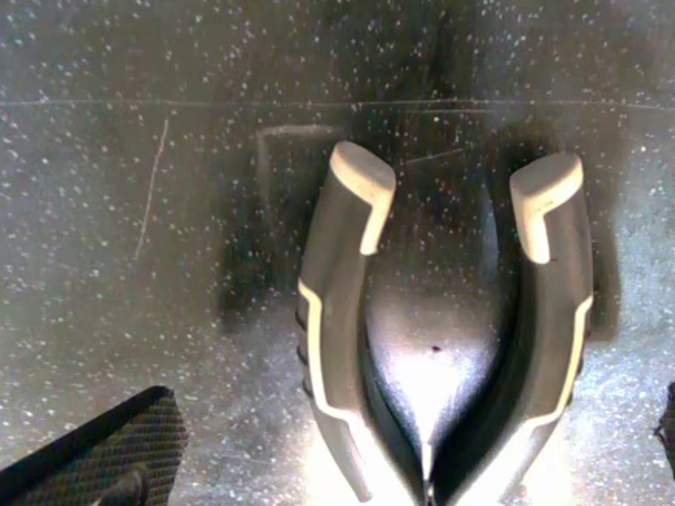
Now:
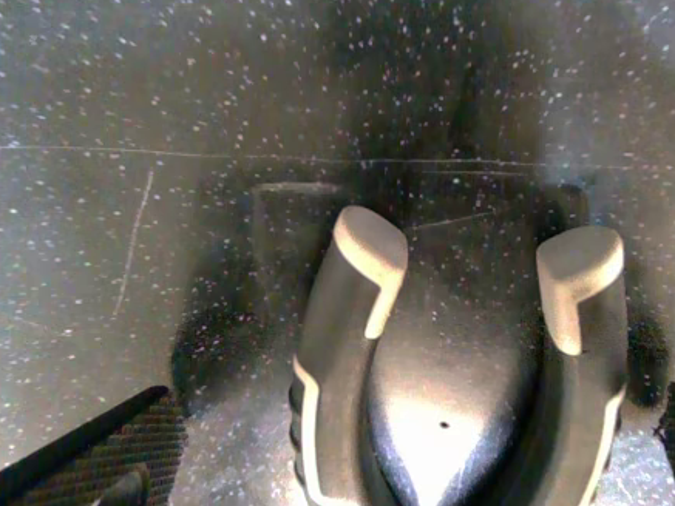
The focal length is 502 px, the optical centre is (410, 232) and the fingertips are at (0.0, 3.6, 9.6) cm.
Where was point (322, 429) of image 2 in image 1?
[326, 342]
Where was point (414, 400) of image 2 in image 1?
[408, 326]
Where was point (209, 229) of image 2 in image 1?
[219, 171]
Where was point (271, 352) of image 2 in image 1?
[277, 285]
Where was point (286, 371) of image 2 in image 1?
[292, 301]
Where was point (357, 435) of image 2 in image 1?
[358, 348]
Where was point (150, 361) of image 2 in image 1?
[170, 297]
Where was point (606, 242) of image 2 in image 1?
[567, 162]
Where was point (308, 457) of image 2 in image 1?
[314, 370]
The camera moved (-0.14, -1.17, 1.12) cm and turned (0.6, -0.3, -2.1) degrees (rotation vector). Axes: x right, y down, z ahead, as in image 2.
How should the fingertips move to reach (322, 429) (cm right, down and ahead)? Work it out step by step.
Same point in image 1: (326, 342)
Lens distortion: small
Corrected for the turn = (326, 342) rotated by (-0.6, 0.3, 2.1) degrees = (324, 344)
Disparity in y = 344 - 429 = -85 px
Pixels from centre = 344 - 232 = 112 px
Depth = (focal length · move down - pixels from centre · move ahead) / disparity = (502 · (-1.17) - 112 · 1.12) / (-85) = (-587.34 - 125.44) / (-85) = -712.78 / (-85) = 8.4 cm
Right of the camera = (x - centre x) · depth / focal length = (322 - 410) · 8.4 / 502 = -1.5 cm
Down from the camera = (y - centre y) · depth / focal length = (429 - 232) · 8.4 / 502 = 3.3 cm
Offset = (right, down, depth) - fingertips = (-1.5, 3.3, 8.4) - (0.0, 3.6, 9.6) = (-1.5, -0.3, -1.2) cm
Is that point where the fingertips would close? yes
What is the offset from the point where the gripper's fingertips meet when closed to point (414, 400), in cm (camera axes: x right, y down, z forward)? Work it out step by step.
Same point in image 1: (408, 326)
Lens distortion: small
Corrected for the turn = (408, 326) rotated by (-0.6, 0.3, 2.1) degrees = (407, 331)
Disparity in y = 331 - 400 = -69 px
Pixels from centre = 331 - 232 = 99 px
Depth = (focal length · move down - pixels from centre · move ahead) / disparity = (502 · (-1.17) - 99 · 1.12) / (-69) = (-587.34 - 110.88) / (-69) = -698.22 / (-69) = 10.1 cm
Right of the camera = (x - centre x) · depth / focal length = (414 - 410) · 10.1 / 502 = 0.1 cm
Down from the camera = (y - centre y) · depth / focal length = (400 - 232) · 10.1 / 502 = 3.4 cm
Offset = (right, down, depth) - fingertips = (0.1, 3.4, 10.1) - (0.0, 3.6, 9.6) = (0.1, -0.2, 0.5) cm
Is that point where the fingertips would close? yes
